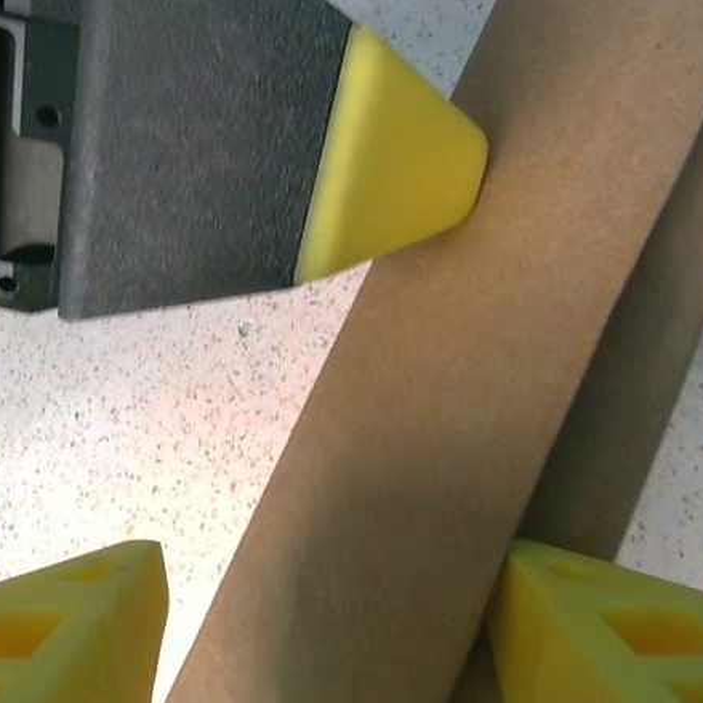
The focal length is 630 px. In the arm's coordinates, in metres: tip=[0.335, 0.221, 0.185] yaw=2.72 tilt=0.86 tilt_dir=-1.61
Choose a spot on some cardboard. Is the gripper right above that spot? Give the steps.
Cardboard: pixel (351, 599)
Going straight down, the gripper lands at: (342, 569)
Error right in the image: about 0.001 m
Error up in the image: about -0.005 m
Image right, in the arm's axes = (cos(yaw), sin(yaw)) = (cos(2.72), sin(2.72)) = (-0.912, 0.409)
Image up, in the arm's axes = (-sin(yaw), cos(yaw)) = (-0.409, -0.912)
Move = error right * image right + error up * image up = 0.001 * (-0.912, 0.409) + (-0.005) * (-0.409, -0.912) = (0.001, 0.005) m
Goal = tip + move = (0.335, 0.221) + (0.001, 0.005) = (0.336, 0.226) m
Distance to move = sqrt(0.001^2 + 0.005^2) = 0.005 m
Lined up (within 0.02 m)? 0.005 < 0.02, so yes
